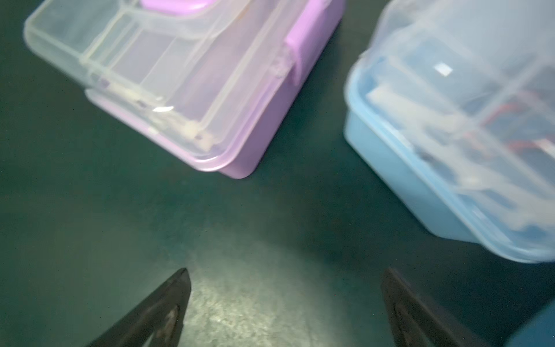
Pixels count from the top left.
fingertip advance needed to reach the purple latch @ (300, 57) ... 12.7 centimeters
the purple latch @ (300, 57) left/right of gripper ... Right
